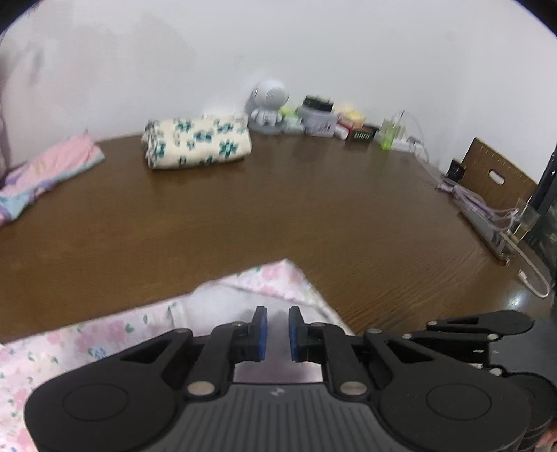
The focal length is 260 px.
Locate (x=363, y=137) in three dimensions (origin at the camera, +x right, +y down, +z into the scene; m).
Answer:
(0.265, -0.355, 0.713)

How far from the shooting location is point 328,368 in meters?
0.070

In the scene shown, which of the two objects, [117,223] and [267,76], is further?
[267,76]

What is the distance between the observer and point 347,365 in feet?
0.228

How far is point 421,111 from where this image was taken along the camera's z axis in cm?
89.4

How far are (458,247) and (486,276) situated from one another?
0.075 meters

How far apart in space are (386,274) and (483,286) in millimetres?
197

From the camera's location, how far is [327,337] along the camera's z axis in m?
0.094

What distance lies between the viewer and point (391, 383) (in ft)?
0.185

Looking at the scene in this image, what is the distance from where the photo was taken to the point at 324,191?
39.6 centimetres

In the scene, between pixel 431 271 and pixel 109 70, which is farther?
pixel 109 70

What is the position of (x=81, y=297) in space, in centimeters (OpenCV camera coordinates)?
(-17.3, 4.0, 17.6)

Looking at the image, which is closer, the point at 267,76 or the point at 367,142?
the point at 267,76

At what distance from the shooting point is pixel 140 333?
162 millimetres

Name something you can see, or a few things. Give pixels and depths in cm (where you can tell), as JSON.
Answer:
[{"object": "white wall", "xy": [279, 52], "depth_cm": 50.6}, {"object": "small white robot figurine", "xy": [270, 106], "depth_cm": 54.8}, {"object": "pale floral garment", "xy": [265, 282]}, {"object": "green cup", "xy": [389, 136], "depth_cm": 70.8}, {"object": "brown wooden table", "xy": [279, 209], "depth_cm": 33.2}]

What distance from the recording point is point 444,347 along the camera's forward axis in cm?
14.1

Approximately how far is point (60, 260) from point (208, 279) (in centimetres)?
16.6

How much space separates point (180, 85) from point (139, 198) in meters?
0.346
